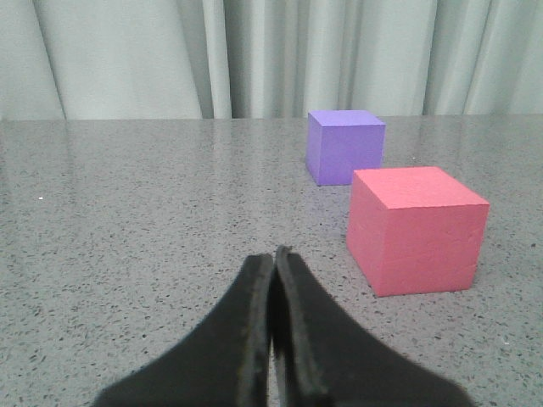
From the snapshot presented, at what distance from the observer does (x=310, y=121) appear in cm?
42.0

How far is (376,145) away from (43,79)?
473 mm

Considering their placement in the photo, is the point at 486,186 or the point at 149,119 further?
the point at 149,119

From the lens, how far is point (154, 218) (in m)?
0.335

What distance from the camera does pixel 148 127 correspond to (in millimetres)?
582

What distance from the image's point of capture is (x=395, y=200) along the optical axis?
9.21 inches

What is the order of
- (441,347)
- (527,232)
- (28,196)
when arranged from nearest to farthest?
(441,347) → (527,232) → (28,196)

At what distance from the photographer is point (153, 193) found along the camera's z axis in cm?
37.9

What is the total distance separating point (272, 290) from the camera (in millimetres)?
106

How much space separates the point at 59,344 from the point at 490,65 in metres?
0.687

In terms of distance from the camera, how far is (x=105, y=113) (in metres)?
0.621

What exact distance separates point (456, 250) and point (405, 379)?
0.199m

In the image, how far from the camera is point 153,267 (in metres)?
0.272

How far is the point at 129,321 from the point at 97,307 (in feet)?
0.079

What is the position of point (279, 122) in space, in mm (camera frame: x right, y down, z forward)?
(11, -92, 618)

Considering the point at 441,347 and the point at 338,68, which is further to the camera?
the point at 338,68

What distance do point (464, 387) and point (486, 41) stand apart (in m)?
0.598

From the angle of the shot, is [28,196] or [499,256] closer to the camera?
[499,256]

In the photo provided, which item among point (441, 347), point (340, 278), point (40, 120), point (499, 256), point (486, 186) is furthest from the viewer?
point (40, 120)

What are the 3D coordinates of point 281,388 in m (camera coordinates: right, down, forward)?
(0.002, 0.046, 0.095)

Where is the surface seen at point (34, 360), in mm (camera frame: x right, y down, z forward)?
(-114, 84, 200)

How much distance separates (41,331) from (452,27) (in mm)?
656

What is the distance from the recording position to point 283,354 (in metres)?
0.092
